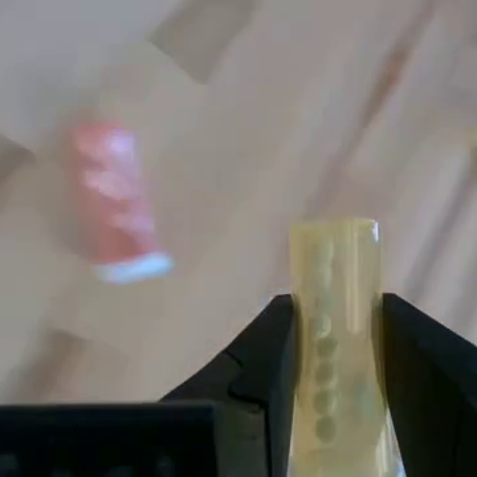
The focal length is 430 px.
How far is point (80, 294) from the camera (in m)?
0.19
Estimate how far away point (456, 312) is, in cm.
32.8
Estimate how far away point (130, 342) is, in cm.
20.1
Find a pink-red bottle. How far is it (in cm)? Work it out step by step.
Position in the image: (129, 257)
Edges: (90, 125), (137, 279)
Size in the image = sqrt((137 - 90)**2 + (279 - 125)**2) = 161 px
Real size ~ 7.1 cm
Distance = focal length * real size / size in the image = 430 * 7.1 / 161 = 19.0 cm
